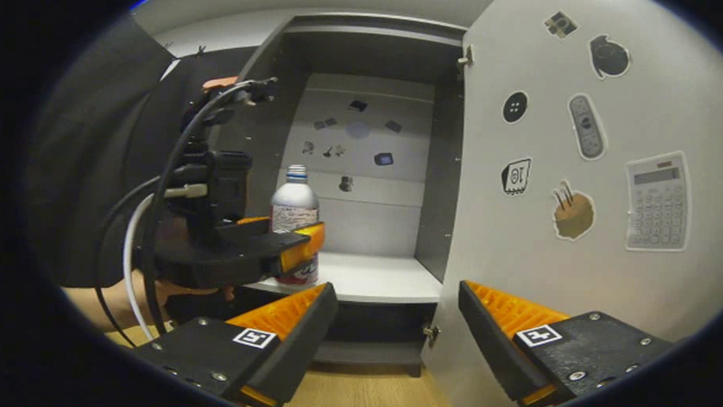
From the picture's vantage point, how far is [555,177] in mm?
152

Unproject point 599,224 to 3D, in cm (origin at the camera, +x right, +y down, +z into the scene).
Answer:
(14.6, 1.8, 10.3)

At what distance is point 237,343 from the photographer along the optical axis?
7.3cm

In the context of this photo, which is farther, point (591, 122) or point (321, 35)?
point (321, 35)

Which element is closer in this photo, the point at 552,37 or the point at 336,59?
the point at 552,37

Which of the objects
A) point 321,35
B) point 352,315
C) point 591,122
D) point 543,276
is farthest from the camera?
point 352,315

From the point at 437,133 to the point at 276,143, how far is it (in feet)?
1.34

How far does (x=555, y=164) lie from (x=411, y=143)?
0.56 meters

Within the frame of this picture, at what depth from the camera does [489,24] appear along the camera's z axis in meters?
0.26

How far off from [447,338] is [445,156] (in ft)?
1.29

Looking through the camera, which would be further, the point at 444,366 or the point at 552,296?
the point at 444,366

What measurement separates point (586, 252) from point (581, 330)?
3.40 inches

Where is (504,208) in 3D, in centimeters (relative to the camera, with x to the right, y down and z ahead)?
(14.6, 0.8, 22.8)

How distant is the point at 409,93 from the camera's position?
27.26 inches

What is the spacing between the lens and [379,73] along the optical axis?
645mm

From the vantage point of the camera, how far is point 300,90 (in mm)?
654

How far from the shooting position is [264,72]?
1.308ft

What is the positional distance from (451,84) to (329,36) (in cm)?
31.3

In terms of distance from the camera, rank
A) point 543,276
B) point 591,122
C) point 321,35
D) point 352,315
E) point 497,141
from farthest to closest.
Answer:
point 352,315 → point 321,35 → point 497,141 → point 543,276 → point 591,122

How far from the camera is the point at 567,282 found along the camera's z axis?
0.12 m

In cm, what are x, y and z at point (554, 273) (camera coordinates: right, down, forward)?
(14.0, 6.3, 13.9)

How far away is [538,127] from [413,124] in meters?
0.55

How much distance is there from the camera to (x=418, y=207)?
67.4 cm
